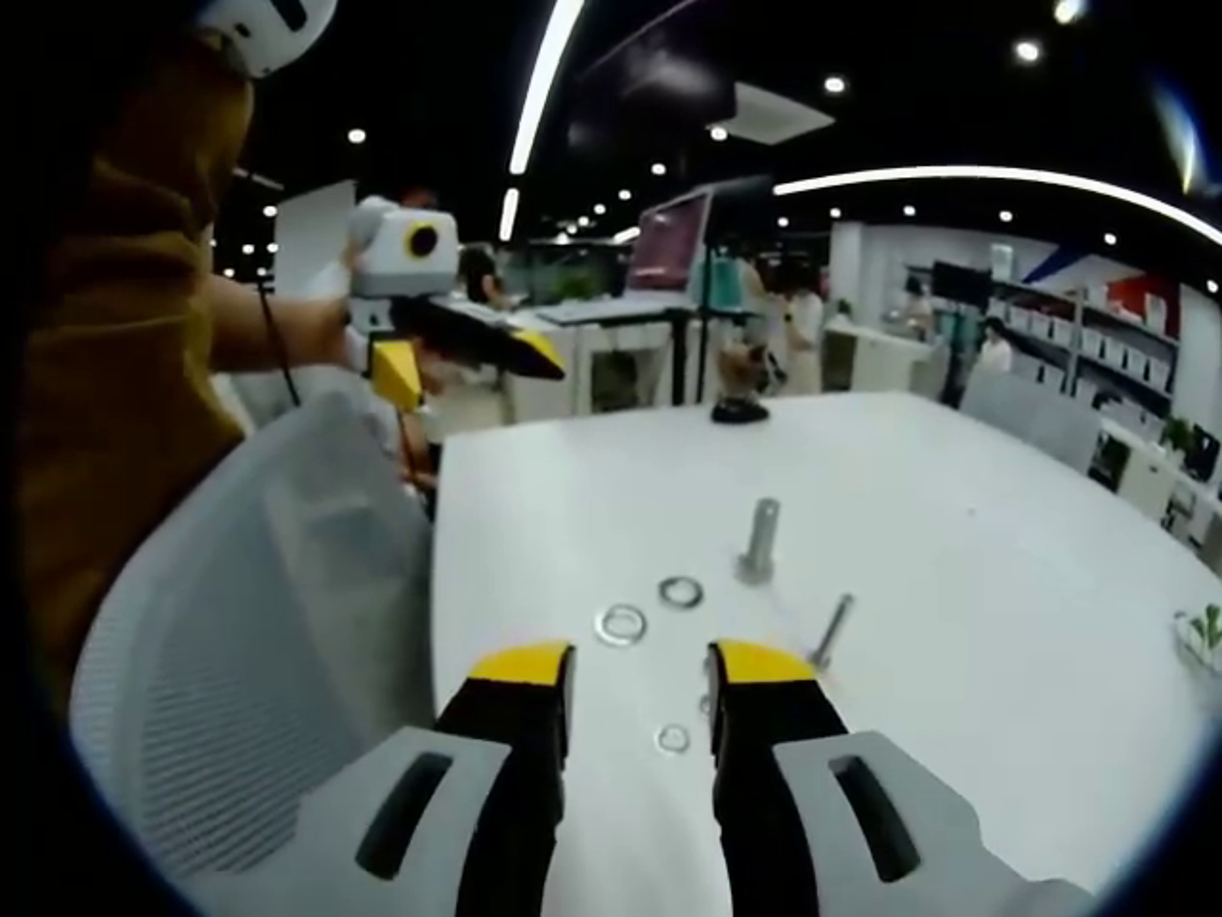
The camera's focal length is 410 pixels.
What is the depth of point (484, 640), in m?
0.243
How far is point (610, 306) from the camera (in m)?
0.779
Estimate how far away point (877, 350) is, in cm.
246.7
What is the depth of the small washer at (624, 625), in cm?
27.6
